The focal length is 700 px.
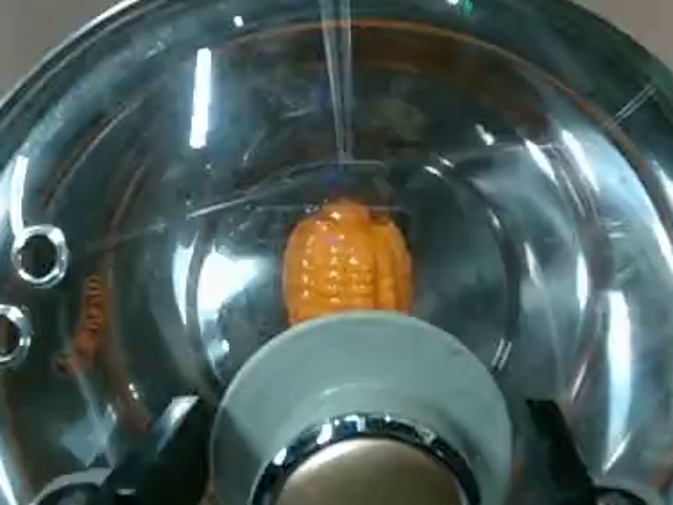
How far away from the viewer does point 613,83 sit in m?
0.175

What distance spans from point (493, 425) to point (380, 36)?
4.20 inches

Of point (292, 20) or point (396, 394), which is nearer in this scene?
point (396, 394)

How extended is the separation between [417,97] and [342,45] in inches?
1.13

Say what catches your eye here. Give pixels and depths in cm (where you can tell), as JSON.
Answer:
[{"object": "corn", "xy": [349, 264], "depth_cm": 23.4}, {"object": "glass lid", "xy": [580, 206]}]

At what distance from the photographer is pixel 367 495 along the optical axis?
125 millimetres

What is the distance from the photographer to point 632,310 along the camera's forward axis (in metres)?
0.201

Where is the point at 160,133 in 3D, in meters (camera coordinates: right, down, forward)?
(-0.051, -0.035, 0.206)

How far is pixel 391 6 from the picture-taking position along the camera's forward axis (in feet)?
0.585

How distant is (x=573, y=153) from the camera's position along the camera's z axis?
19.6 centimetres

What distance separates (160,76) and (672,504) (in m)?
0.189

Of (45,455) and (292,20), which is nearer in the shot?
(292,20)

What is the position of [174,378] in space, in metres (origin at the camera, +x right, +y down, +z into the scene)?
(-0.054, 0.042, 0.247)

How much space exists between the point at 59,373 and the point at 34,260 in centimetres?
3.6

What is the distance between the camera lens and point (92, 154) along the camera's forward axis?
199 millimetres

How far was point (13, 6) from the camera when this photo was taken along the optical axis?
0.301 metres

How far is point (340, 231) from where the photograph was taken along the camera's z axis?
0.769ft

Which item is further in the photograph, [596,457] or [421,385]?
[596,457]
